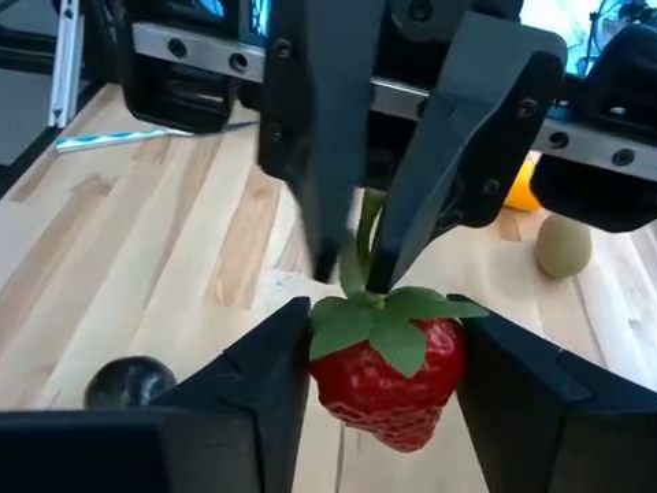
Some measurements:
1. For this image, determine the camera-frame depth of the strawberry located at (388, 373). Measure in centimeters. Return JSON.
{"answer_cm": 8.7}
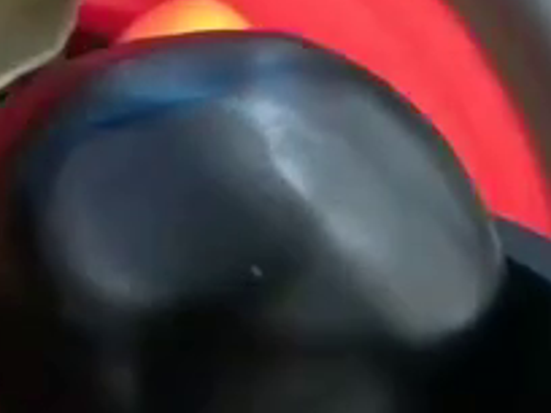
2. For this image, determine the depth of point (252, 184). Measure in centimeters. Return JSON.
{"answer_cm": 7.4}
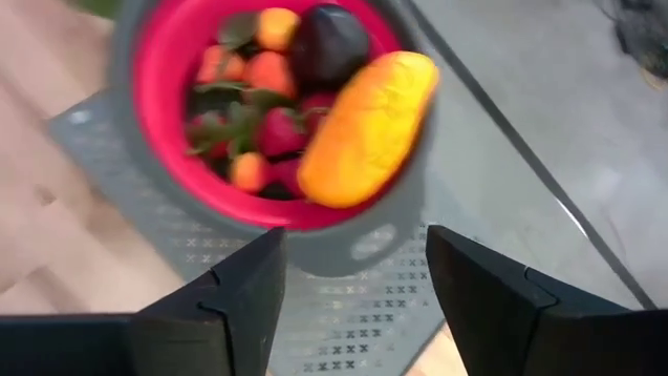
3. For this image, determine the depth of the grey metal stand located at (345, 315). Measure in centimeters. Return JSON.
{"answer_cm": 27.6}
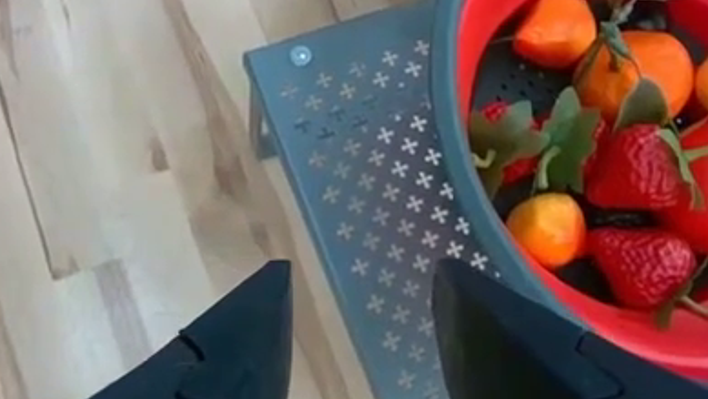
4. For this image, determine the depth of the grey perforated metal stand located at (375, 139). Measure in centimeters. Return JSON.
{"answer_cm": 25.5}
